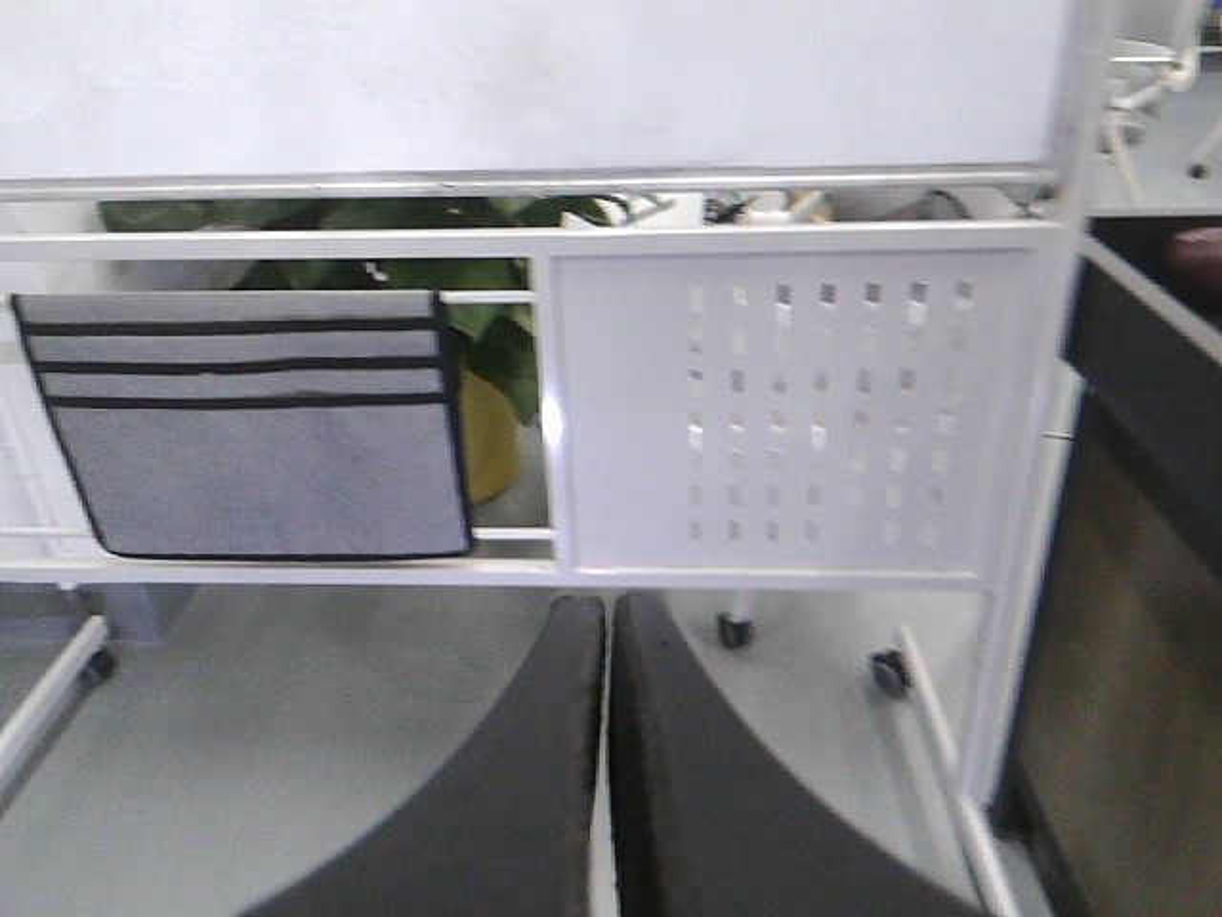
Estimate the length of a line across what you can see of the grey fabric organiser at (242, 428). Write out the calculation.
Physical size ≈ 26.7 cm
Endpoints: (241, 292), (243, 558)
Size in the image = sqrt((243 - 241)^2 + (558 - 292)^2) = 266 px
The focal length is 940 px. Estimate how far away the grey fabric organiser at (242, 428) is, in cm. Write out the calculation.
Distance from the camera = focal length * physical size / size in the image = 940 * 26.7 / 266 = 94.4 cm
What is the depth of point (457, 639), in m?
1.389
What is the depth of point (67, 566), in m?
1.036
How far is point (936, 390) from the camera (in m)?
0.819
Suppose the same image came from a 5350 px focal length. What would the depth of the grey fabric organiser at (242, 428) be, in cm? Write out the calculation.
Distance from the camera = focal length * physical size / size in the image = 5350 * 26.7 / 266 = 537.0 cm
